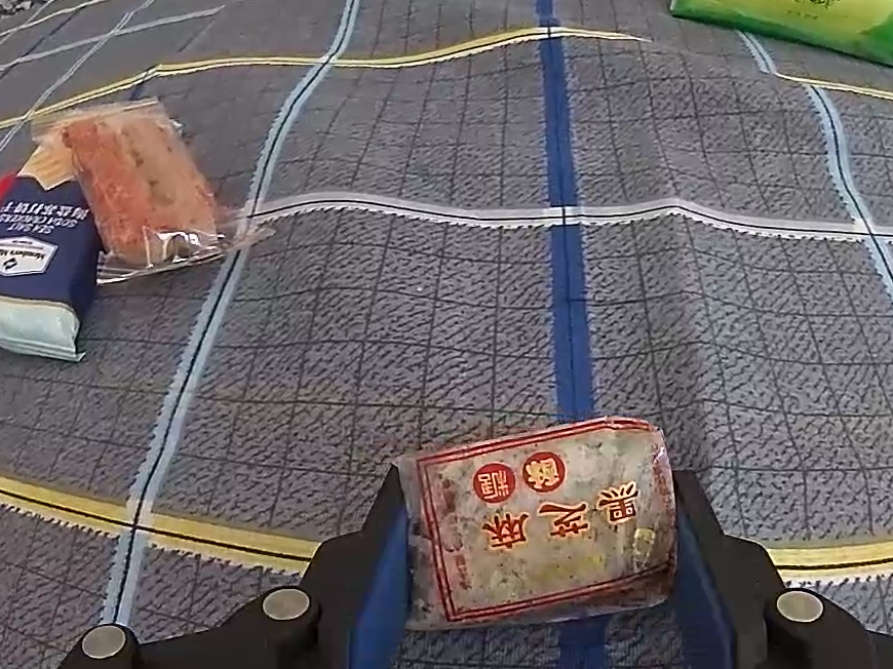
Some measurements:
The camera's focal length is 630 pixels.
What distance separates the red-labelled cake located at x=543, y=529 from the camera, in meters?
0.104 m.
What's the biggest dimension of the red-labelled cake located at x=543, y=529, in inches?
1.8 in.
